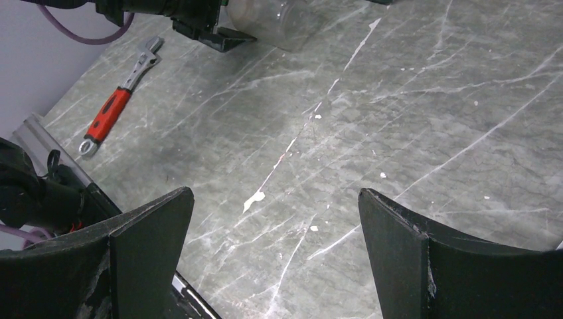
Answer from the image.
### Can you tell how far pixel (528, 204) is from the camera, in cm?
26.2

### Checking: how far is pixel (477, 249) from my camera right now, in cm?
6.7

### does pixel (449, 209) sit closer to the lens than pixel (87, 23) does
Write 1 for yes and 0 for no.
1

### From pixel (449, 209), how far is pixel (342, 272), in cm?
12.3

